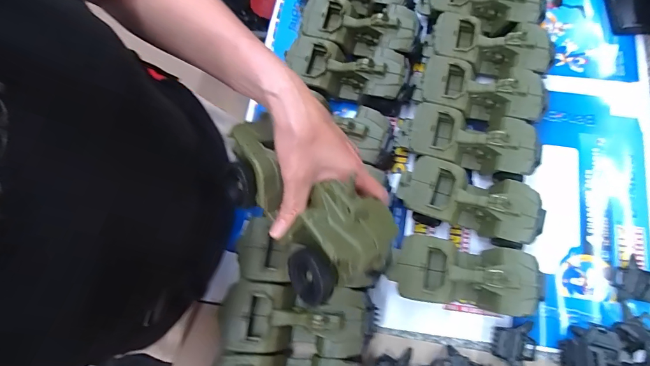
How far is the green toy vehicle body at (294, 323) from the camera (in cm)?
47.6
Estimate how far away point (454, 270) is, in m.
0.449
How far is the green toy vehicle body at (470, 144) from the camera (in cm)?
54.2
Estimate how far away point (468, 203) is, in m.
0.477
